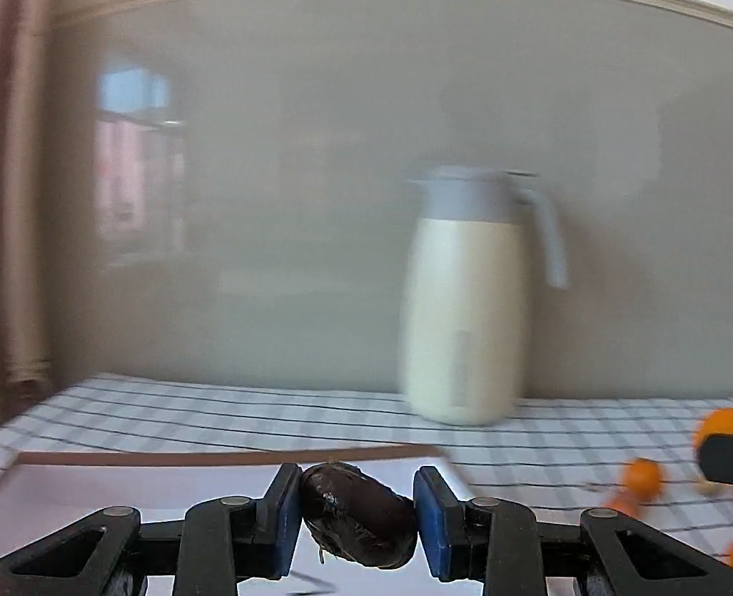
Which is nearer to us in this shot, point [582, 295] or the dark brown wrinkled fruit at [359, 524]? Reply in plain English.
Measured from the camera, the closer of point [582, 295] and the dark brown wrinkled fruit at [359, 524] is the dark brown wrinkled fruit at [359, 524].
Of point [18, 353] and point [459, 260], which has the smaller depth? Reply in plain English.
Looking at point [18, 353] and point [459, 260], what sits nearer the lens is point [459, 260].
Next: point [100, 106] or point [574, 448], which is closer to the camera? Reply in plain English.
Measured from the camera, the closer of point [100, 106] and point [574, 448] is point [574, 448].
Estimate depth: point [559, 411]. [mm] Reply in plain English.
Point [559, 411] lies at roughly 601mm from the camera.
How far does the camera sit from point [314, 52]? [mm] Reply in plain English.
Point [314, 52] has a depth from the camera of 642mm.
Not the pixel distance, the real one: how far is point [574, 448] from the dark brown wrinkled fruit at [359, 524]? [mm] Reply in plain English.
The segment joining point [574, 448] and the dark brown wrinkled fruit at [359, 524] has a length of 442mm.
